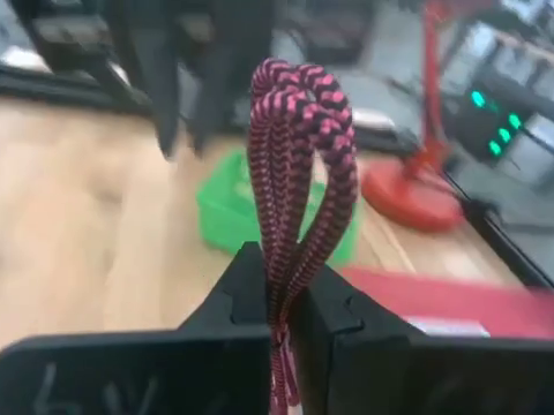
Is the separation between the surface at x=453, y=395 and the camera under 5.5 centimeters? yes
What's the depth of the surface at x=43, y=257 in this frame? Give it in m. The camera is 0.302 meters from the surface at x=43, y=257.
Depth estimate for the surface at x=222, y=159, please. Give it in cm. That's 51.6 centimeters.
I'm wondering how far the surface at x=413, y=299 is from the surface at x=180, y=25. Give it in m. Around 0.281 meters.
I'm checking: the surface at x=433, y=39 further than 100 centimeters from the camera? no
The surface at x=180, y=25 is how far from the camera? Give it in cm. Somewhere near 18.8 centimeters.
